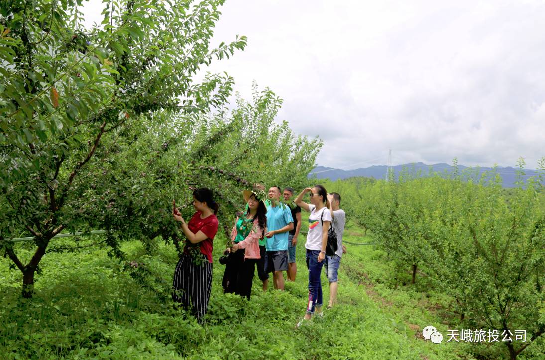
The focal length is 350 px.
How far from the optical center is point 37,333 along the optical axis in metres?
3.25

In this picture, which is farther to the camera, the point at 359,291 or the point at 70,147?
the point at 359,291

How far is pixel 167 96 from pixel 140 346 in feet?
8.03

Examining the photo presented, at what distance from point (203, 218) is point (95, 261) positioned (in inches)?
148

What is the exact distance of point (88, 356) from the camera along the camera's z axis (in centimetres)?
317

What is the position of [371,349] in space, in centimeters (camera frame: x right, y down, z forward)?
(131, 225, 467)

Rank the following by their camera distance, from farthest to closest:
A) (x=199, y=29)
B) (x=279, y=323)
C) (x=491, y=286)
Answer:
(x=491, y=286)
(x=279, y=323)
(x=199, y=29)

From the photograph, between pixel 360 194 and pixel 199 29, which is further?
pixel 360 194

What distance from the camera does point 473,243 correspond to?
6625 mm

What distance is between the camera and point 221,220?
4.52m

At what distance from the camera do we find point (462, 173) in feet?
37.1

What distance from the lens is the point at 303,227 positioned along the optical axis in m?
19.8

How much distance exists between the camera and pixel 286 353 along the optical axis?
13.8 feet

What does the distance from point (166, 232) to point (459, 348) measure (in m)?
6.20

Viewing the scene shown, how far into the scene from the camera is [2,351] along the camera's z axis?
9.70 feet

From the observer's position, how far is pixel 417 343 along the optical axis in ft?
20.6

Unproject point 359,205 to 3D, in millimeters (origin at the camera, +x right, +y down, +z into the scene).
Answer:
(5076, 1517, 20688)

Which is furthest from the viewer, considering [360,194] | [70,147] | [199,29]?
[360,194]

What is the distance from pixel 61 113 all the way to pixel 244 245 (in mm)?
3352

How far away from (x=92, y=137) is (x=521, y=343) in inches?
309

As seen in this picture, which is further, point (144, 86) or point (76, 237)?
point (76, 237)

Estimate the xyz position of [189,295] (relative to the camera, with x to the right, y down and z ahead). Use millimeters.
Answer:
(-1035, 1431, 4395)

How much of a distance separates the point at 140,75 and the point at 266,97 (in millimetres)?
2009
